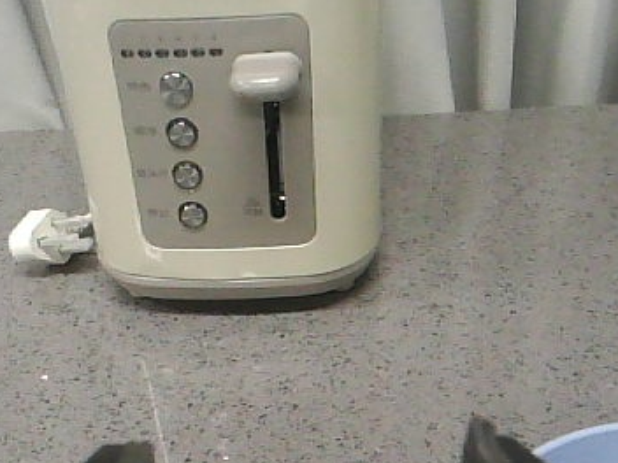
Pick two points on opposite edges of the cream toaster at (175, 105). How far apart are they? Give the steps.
Physical span ~ 14.2 cm
Endpoints: (63, 104), (379, 108)
Span in pixels = sqrt((379 - 63)**2 + (108 - 104)**2) = 316 px
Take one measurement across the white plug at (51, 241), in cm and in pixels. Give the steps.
Physical span ~ 3.2 cm
Endpoints: (43, 209), (57, 265)
Span in pixels = sqrt((57 - 43)**2 + (265 - 209)**2) = 58 px
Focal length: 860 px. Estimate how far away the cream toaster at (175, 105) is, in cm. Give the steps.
Depth = focal length * physical span / span in pixels = 860 * 14.2 / 316 = 38.6 cm
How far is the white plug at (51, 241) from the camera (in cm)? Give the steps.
Depth = focal length * physical span / span in pixels = 860 * 3.2 / 58 = 47.4 cm
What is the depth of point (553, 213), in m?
0.512
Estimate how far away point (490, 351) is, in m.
0.409
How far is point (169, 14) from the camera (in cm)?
34.8
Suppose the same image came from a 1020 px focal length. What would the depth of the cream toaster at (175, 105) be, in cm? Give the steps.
Depth = focal length * physical span / span in pixels = 1020 * 14.2 / 316 = 45.8 cm
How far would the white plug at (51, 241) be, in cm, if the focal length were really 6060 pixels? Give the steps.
Depth = focal length * physical span / span in pixels = 6060 * 3.2 / 58 = 334.3 cm
